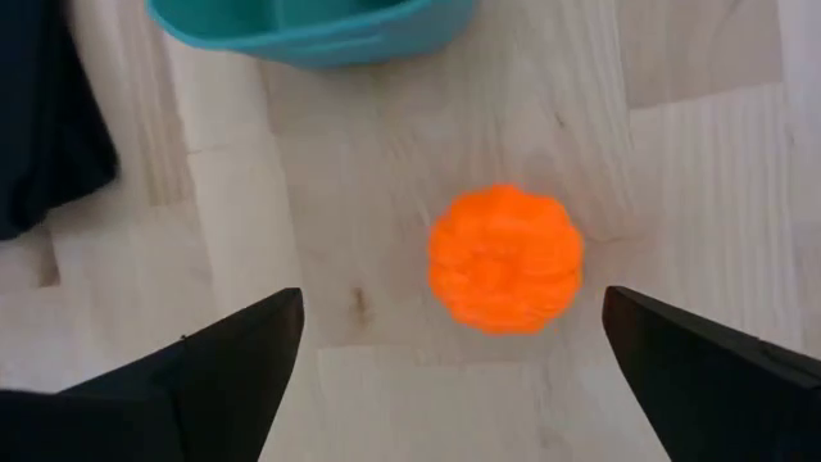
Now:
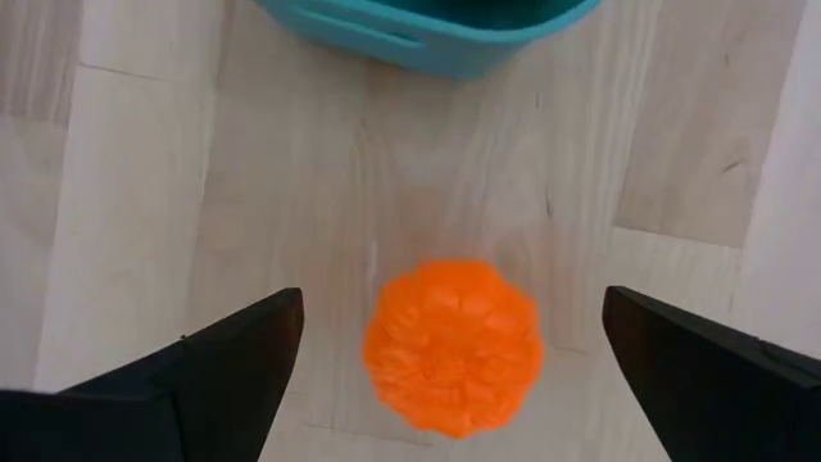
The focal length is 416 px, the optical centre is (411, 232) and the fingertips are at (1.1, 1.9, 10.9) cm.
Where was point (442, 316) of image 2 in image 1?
[476, 236]
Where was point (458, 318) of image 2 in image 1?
[489, 233]
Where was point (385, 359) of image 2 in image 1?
[445, 284]
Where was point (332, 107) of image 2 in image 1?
[357, 112]
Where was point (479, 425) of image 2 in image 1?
[540, 315]
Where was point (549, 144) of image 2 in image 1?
[539, 64]
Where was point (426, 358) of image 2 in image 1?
[474, 273]
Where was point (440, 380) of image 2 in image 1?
[491, 287]
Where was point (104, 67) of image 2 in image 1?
[203, 149]
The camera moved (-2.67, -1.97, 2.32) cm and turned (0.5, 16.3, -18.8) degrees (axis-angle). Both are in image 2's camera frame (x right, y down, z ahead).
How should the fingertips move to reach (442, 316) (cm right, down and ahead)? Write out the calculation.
Same point in image 1: (476, 236)
Lens distortion: small
Corrected for the turn = (476, 236) rotated by (-0.5, -16.3, 18.8) degrees = (354, 241)
Parallax in x = 354 − 442 = -88 px
Pixels from centre = 354 − 411 = -57 px
Depth = (focal length × move right − pixels from centre × move ahead) / parallax = (416 × (-2.67) − (-57) × 2.32) / (-88) = (-1110.72 − (-132.24)) / (-88) = -978.48 / (-88) = 11.1 cm
Right of the camera = (x − centre x) × depth / focal length = (442 − 411) × 11.1 / 416 = 0.8 cm
Down from the camera = (y − centre y) × depth / focal length = (316 − 232) × 11.1 / 416 = 2.2 cm
Offset = (right, down, depth) − fingertips = (0.8, 2.2, 11.1) − (1.1, 1.9, 10.9) = (-0.3, 0.3, 0.2) cm
Is that point where the fingertips would close? yes
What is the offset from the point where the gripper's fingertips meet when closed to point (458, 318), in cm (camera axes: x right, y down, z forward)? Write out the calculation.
Same point in image 1: (489, 233)
Lens distortion: small
Corrected for the turn = (489, 233) rotated by (-0.5, -16.3, 18.8) degrees = (367, 242)
Parallax in x = 367 − 458 = -91 px
Pixels from centre = 367 − 411 = -44 px
Depth = (focal length × move right − pixels from centre × move ahead) / parallax = (416 × (-2.67) − (-44) × 2.32) / (-91) = (-1110.72 − (-102.08)) / (-91) = -1008.64 / (-91) = 11.1 cm
Right of the camera = (x − centre x) × depth / focal length = (458 − 411) × 11.1 / 416 = 1.3 cm
Down from the camera = (y − centre y) × depth / focal length = (318 − 232) × 11.1 / 416 = 2.3 cm
Offset = (right, down, depth) − fingertips = (1.3, 2.3, 11.1) − (1.1, 1.9, 10.9) = (0.2, 0.4, 0.2) cm
Is that point where the fingertips would close? yes
